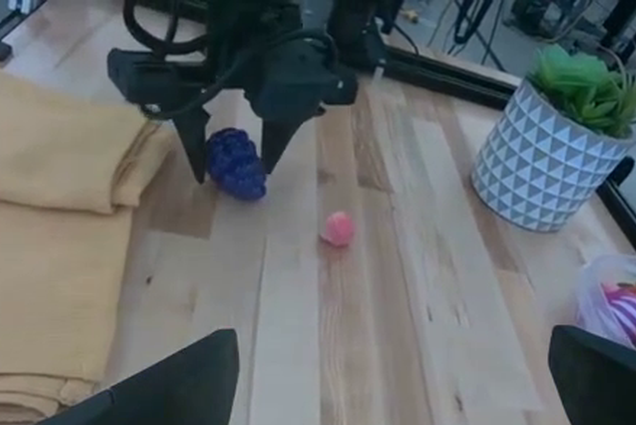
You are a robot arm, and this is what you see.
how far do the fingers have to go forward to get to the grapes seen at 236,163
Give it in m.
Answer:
0.29 metres
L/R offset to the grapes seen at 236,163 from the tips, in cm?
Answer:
left by 10 centimetres
